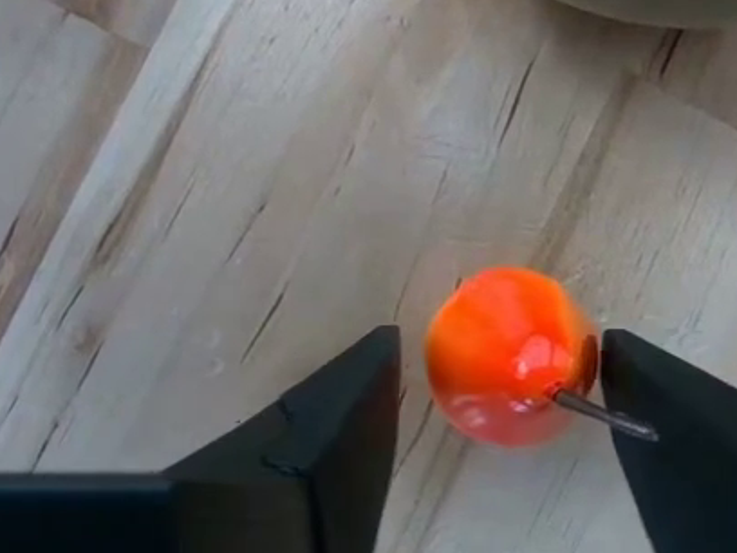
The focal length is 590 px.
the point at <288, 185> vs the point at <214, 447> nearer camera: The point at <214, 447>.
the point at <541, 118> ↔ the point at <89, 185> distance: 9.3 centimeters.
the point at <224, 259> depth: 12.4 centimeters.
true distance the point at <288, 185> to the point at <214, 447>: 6.7 centimeters.
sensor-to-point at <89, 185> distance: 12.6 centimeters.
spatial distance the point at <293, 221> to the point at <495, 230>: 4.2 centimeters.
